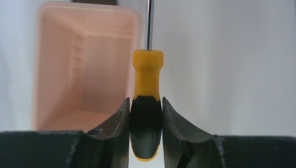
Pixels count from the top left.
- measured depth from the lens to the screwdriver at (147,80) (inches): 5
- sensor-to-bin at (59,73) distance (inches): 15
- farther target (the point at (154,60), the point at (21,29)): point at (21,29)
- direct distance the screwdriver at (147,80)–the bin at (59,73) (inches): 13
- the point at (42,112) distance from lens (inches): 13
